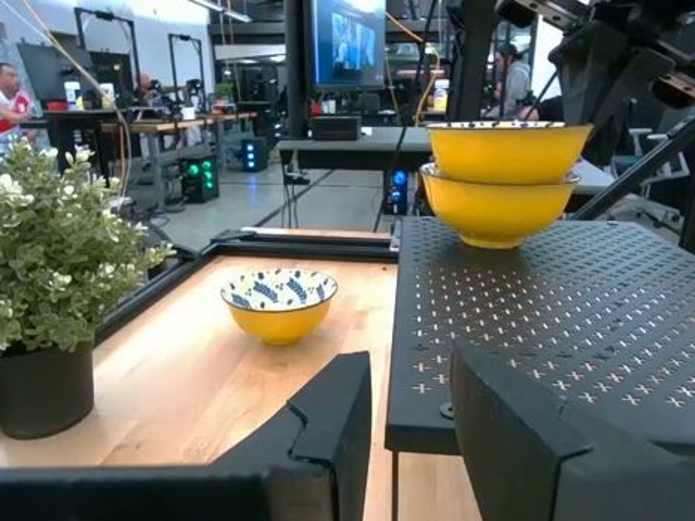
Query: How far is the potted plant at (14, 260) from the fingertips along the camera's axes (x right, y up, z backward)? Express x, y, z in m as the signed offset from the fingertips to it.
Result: [-0.219, 0.027, -0.179]
